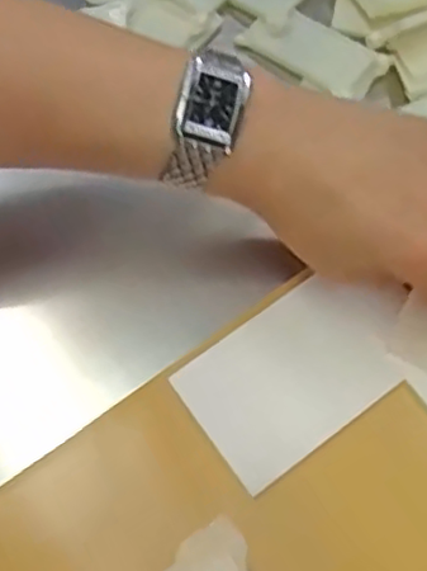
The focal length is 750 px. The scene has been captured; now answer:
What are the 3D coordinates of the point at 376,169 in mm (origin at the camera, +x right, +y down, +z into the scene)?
(65, -47, 302)

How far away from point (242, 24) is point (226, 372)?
0.21m

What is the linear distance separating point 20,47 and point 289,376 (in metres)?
0.20

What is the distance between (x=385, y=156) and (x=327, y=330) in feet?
0.34

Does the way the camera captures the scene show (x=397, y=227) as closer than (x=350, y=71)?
Yes

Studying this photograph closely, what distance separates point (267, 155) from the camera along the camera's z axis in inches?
11.81

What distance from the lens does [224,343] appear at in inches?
14.35

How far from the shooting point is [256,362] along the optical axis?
36.4cm

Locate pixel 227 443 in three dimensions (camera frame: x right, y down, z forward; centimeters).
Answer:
(0.6, 7.3, 35.2)

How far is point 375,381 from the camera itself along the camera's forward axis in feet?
1.21

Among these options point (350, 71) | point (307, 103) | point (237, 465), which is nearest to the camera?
point (307, 103)

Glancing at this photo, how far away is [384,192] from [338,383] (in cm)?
10.7

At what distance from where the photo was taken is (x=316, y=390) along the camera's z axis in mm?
364

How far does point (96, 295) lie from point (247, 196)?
18.7 centimetres

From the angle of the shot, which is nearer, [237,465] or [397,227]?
[397,227]

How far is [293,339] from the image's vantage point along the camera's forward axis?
1.213 ft

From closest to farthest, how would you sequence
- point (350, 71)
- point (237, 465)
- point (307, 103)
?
1. point (307, 103)
2. point (237, 465)
3. point (350, 71)

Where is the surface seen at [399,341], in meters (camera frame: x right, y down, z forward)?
(0.092, 0.028, 0.376)

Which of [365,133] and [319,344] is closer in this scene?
[365,133]

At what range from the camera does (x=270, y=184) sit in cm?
30.4

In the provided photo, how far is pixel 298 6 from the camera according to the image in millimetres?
435

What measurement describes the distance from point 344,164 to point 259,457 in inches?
5.57

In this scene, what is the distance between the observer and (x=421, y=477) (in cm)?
37.0
